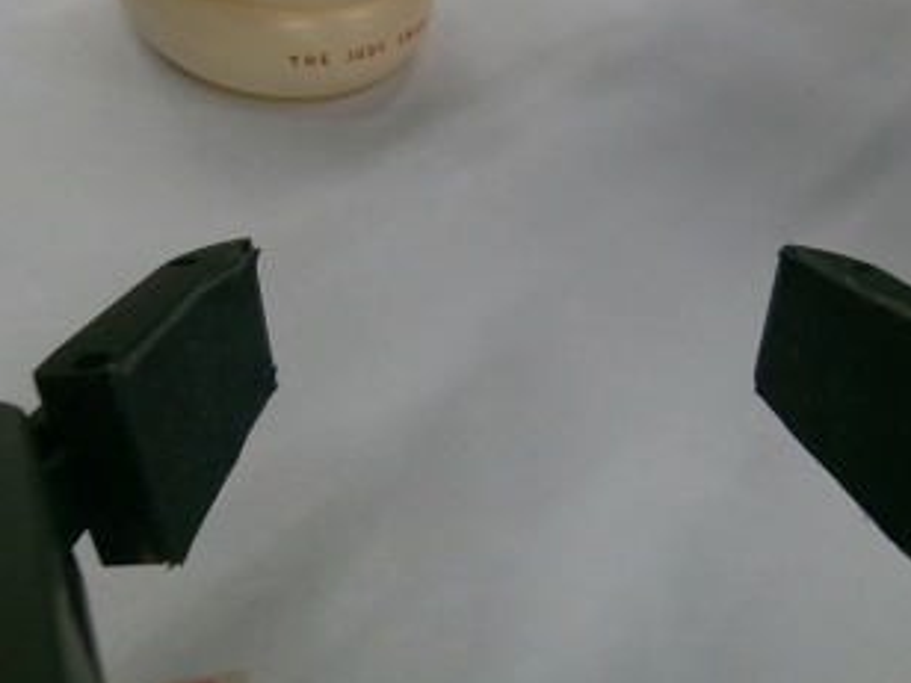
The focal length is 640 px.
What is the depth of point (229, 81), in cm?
19.9
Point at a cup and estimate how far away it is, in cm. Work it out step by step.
Location: (273, 36)
Opposite edges: (149, 42), (418, 42)
Size in pixels = 418 − 149 = 269 px
Physical size ≈ 8.4 cm
Distance from the camera = focal length × physical size ÷ size in pixels = 640 × 8.4 ÷ 269 = 20.0 cm
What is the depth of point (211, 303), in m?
0.08
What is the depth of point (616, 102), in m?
0.25
